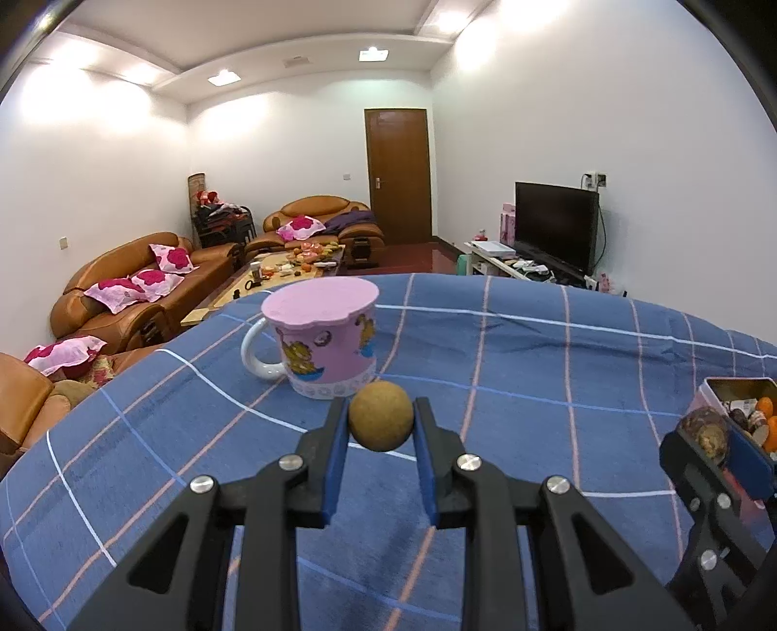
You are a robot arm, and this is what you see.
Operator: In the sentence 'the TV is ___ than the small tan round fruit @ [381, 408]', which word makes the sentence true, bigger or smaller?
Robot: bigger
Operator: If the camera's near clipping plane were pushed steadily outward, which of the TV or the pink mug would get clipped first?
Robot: the pink mug
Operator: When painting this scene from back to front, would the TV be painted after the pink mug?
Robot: no
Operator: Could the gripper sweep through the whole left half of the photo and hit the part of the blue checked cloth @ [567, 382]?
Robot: no
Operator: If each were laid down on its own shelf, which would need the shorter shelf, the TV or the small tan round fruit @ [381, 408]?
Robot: the small tan round fruit
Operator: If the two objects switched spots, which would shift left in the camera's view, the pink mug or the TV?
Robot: the TV
